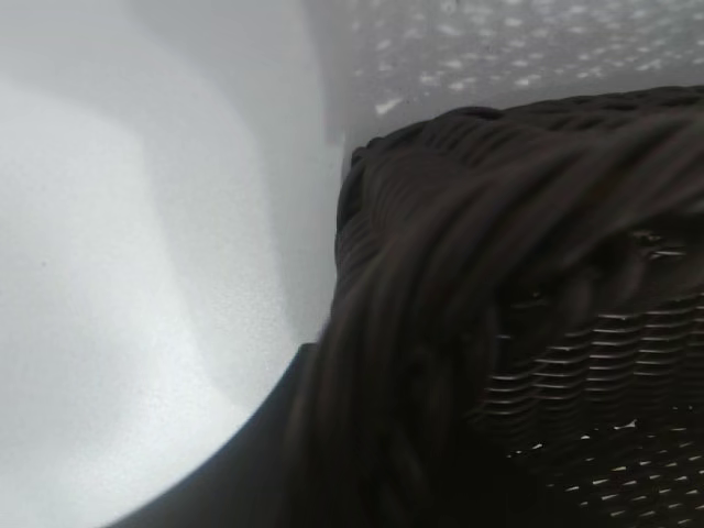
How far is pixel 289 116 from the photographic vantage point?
0.523ft

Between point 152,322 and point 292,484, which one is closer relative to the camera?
point 292,484

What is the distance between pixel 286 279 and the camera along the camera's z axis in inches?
7.14

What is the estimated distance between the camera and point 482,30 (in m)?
0.16

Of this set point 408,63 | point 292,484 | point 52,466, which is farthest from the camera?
point 52,466

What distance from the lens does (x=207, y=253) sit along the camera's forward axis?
17.0 centimetres

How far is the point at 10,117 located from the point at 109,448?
11.1cm

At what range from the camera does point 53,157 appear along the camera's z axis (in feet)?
0.49

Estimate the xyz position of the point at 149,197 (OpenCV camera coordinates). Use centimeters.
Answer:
(-5.8, -1.5, 15.9)

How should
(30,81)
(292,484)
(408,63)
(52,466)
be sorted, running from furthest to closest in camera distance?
1. (52,466)
2. (408,63)
3. (30,81)
4. (292,484)

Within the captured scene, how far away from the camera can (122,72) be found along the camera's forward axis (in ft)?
0.47

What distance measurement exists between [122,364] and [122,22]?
10.1 centimetres

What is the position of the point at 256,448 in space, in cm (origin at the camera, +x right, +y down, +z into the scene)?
(-1.4, 2.7, 7.8)

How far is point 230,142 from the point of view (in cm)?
15.8

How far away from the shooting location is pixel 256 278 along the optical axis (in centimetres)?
17.8

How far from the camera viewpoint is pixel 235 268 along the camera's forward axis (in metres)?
0.17

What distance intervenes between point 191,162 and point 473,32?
0.09 metres

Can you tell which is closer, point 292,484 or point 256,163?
point 292,484

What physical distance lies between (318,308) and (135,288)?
0.06 metres

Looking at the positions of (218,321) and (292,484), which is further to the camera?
(218,321)

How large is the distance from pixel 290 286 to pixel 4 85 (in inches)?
3.66

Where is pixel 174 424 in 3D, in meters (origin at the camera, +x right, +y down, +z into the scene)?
(-0.063, 0.059, 0.194)
